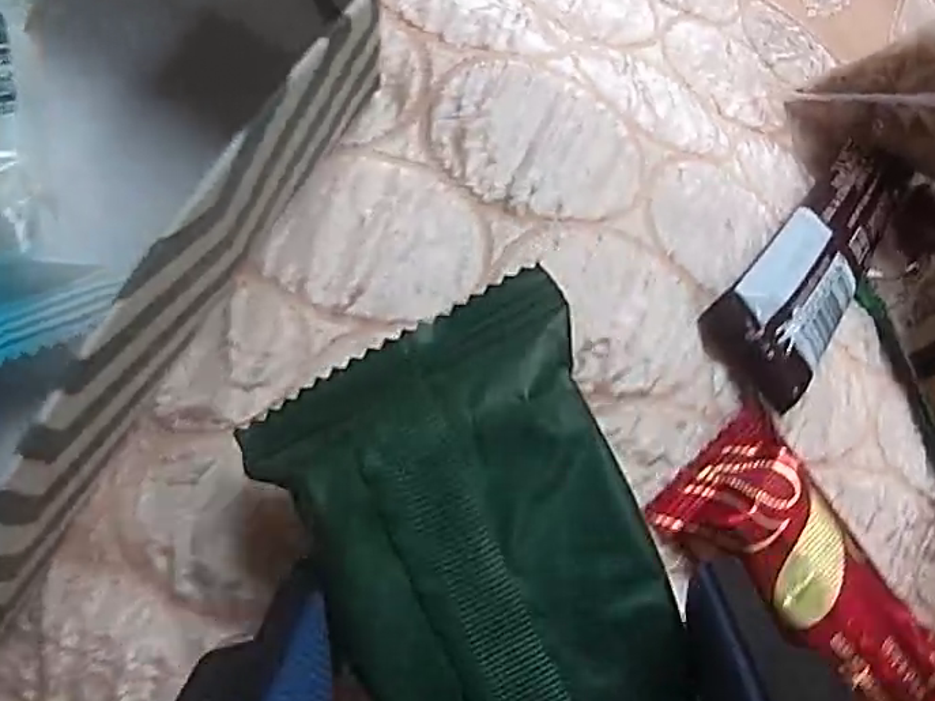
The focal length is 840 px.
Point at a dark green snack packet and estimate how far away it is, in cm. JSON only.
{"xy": [500, 595], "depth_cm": 11.1}
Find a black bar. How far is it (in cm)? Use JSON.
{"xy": [799, 282], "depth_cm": 16.7}
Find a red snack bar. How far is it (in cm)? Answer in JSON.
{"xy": [813, 581], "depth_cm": 15.0}
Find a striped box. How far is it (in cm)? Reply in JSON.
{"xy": [200, 227], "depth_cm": 11.0}
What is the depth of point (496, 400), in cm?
11.7
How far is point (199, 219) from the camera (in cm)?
10.7
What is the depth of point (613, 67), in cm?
17.5
